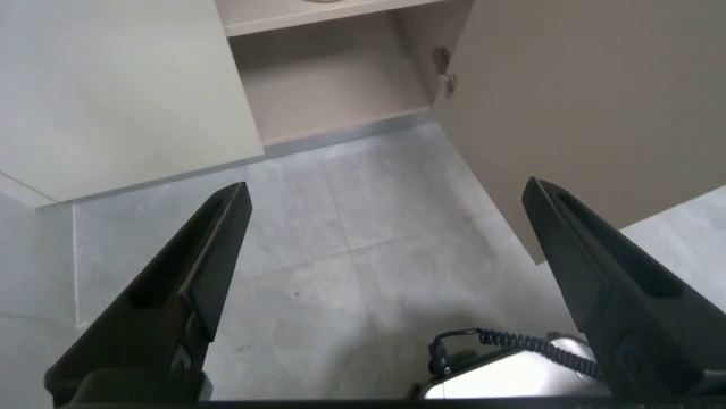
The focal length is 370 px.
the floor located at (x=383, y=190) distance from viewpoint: 87.0 centimeters
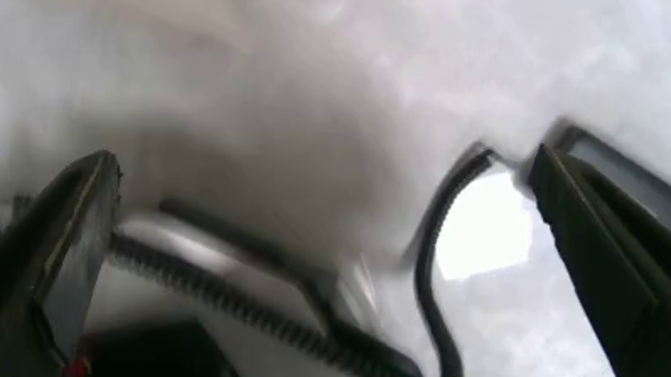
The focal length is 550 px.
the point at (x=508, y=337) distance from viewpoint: 70.3 centimeters
